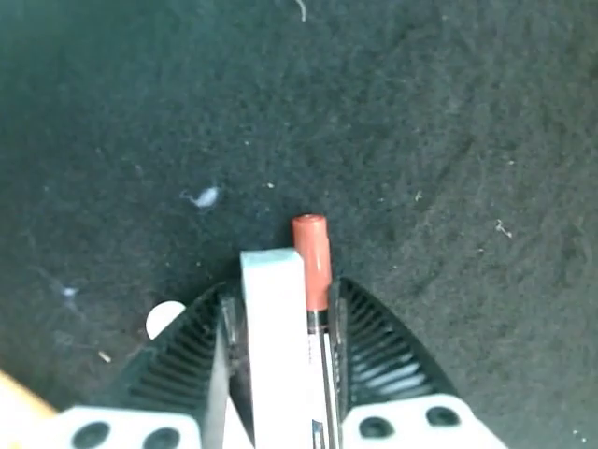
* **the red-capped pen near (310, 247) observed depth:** 123 mm
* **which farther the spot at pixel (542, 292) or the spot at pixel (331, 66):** The spot at pixel (542, 292)
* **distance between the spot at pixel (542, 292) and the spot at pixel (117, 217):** 146 mm
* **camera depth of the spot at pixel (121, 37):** 110 mm
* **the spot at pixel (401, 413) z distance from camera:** 79 mm
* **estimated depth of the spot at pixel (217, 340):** 102 mm
